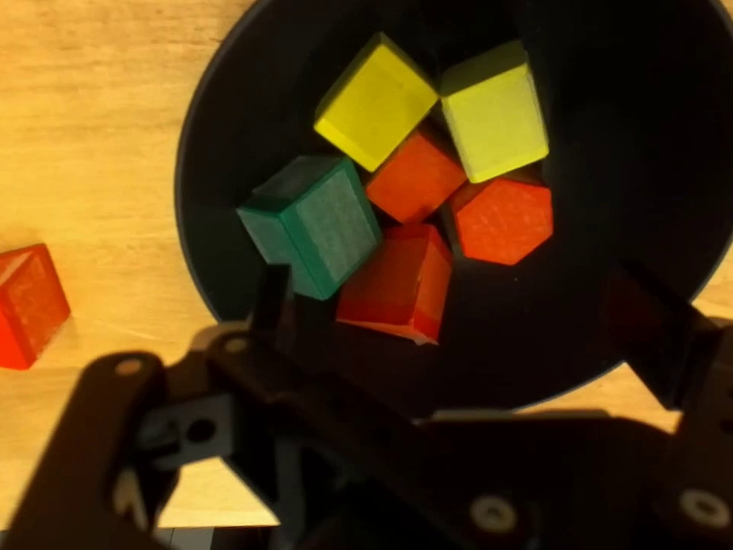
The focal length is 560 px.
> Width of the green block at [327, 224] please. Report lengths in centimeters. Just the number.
4.4
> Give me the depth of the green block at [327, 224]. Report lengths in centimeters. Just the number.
19.8
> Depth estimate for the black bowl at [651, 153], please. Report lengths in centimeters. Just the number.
19.2
